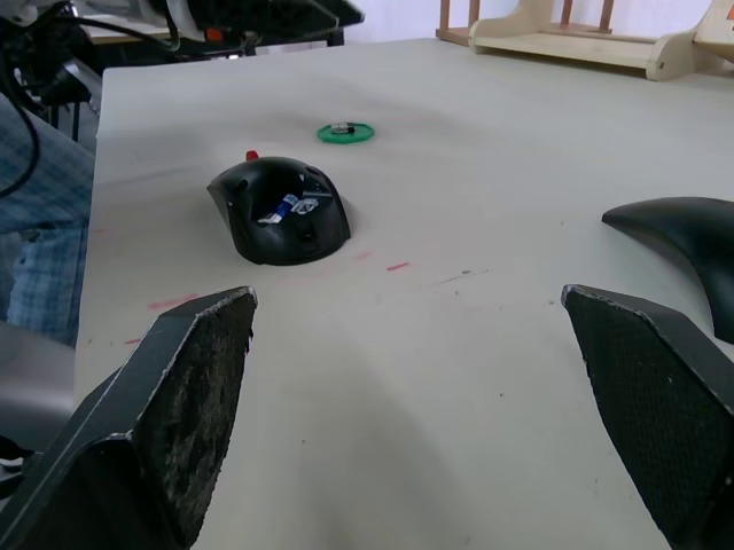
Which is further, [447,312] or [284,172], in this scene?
[284,172]

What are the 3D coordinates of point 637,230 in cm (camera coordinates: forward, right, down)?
(22.1, 13.5, -2.1)

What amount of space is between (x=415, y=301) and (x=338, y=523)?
9.9cm

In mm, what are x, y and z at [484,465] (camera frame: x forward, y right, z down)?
(128, 34, 56)

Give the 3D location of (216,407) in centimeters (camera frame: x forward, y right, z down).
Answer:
(7.7, -2.6, 2.3)

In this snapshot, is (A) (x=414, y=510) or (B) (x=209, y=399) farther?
(A) (x=414, y=510)

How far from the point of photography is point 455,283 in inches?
8.06

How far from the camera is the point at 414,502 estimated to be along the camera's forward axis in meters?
0.121

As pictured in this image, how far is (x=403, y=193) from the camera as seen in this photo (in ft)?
0.945

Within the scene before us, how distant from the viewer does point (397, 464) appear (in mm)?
131

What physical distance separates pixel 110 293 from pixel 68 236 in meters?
0.632

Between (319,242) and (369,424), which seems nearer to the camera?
(369,424)

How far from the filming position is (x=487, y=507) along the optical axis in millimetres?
118

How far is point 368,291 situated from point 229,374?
123 millimetres

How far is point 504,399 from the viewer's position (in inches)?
5.82

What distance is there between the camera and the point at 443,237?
0.240 meters

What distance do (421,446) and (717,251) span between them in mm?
149

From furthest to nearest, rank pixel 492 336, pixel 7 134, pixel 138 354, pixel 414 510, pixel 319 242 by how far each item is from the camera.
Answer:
pixel 7 134
pixel 319 242
pixel 492 336
pixel 414 510
pixel 138 354

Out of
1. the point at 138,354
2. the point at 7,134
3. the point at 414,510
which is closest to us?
the point at 138,354

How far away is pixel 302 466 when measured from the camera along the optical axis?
131 mm

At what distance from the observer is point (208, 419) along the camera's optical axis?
0.073 m

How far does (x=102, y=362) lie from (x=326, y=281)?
98mm

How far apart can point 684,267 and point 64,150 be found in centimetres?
82.8
